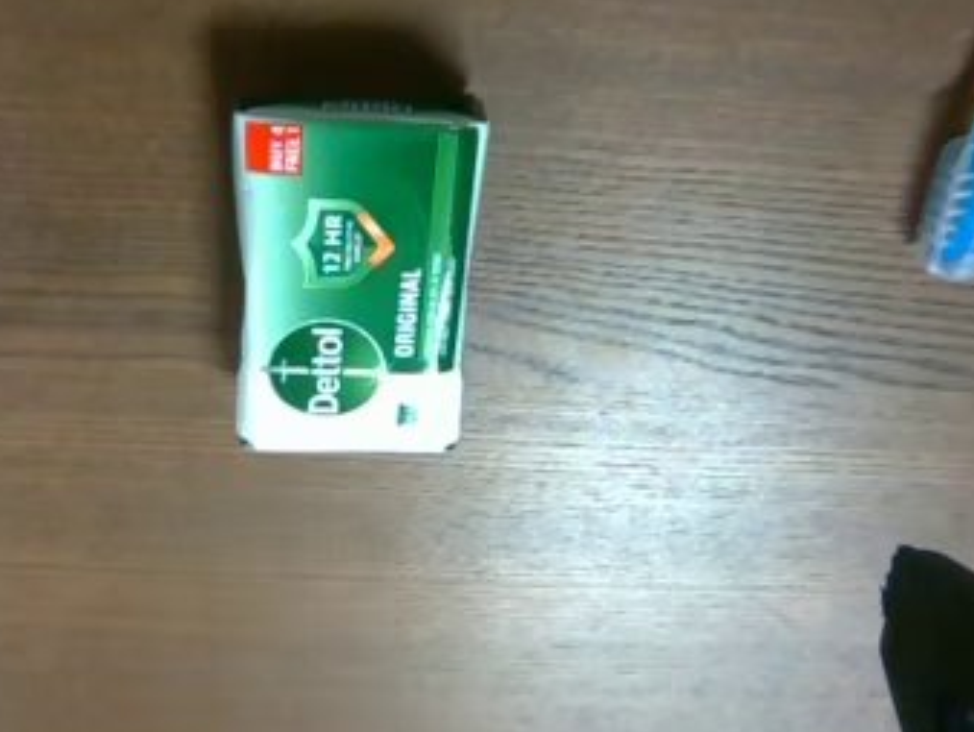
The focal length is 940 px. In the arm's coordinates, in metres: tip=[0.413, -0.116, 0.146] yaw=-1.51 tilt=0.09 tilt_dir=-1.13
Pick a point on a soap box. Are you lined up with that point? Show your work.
Soap box: pixel (358, 171)
Going straight down, the gripper lands at: (344, 208)
Error right in the image: about 0.004 m
Error up in the image: about 0.009 m
Image right, in the arm's axes = (cos(yaw), sin(yaw)) = (cos(-1.51), sin(-1.51)) = (0.061, -0.998)
Image up, in the arm's axes = (-sin(yaw), cos(yaw)) = (0.998, 0.061)
Move = error right * image right + error up * image up = 0.004 * (0.061, -0.998) + 0.009 * (0.998, 0.061) = (0.009, -0.003) m
New position = tip + move = (0.413, -0.116) + (0.009, -0.003) = (0.422, -0.119) m
Distance to move = sqrt(0.009^2 + (-0.003)^2) = 0.009 m
Lined up (within 0.02 m)? 0.009 < 0.02, so yes
